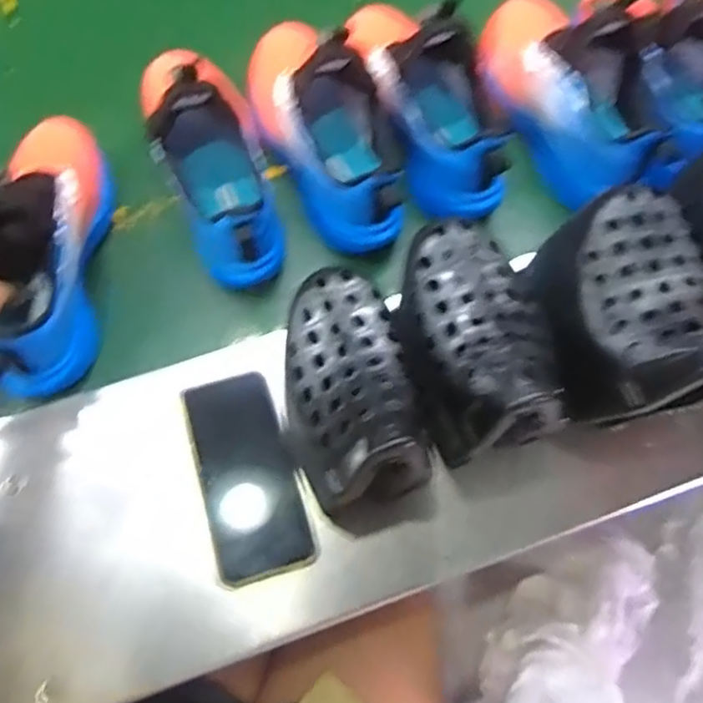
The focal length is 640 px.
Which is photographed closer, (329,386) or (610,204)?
(329,386)

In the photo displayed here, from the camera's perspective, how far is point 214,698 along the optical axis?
59.1 centimetres

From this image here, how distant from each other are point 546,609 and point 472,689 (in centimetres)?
15.7

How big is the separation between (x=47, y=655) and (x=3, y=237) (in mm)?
318

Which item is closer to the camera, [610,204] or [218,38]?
[610,204]

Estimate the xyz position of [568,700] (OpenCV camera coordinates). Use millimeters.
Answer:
(182, 292, 534)

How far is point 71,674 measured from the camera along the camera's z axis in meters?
0.473

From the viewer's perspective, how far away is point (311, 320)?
16.01 inches

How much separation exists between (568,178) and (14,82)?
0.690 metres

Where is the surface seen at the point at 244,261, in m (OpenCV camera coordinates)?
(-0.092, -0.077, 0.545)

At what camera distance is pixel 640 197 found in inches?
16.96

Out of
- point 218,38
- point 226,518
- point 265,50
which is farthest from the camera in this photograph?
point 218,38

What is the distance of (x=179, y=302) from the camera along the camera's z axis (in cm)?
61.5

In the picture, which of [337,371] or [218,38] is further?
[218,38]

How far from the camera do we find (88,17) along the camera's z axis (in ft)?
2.710

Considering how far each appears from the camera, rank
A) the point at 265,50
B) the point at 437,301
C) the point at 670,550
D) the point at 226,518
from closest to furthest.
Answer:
the point at 437,301, the point at 226,518, the point at 265,50, the point at 670,550

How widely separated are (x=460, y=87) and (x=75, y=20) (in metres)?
0.529

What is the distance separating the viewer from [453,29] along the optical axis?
536mm

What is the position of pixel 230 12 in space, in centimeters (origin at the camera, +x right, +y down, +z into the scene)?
(-17.1, -47.7, 89.9)

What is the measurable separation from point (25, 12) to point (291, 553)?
28.81 inches

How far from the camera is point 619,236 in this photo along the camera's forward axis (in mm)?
424

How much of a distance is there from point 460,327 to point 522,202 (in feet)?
1.126

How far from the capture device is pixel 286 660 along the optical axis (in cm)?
64.1
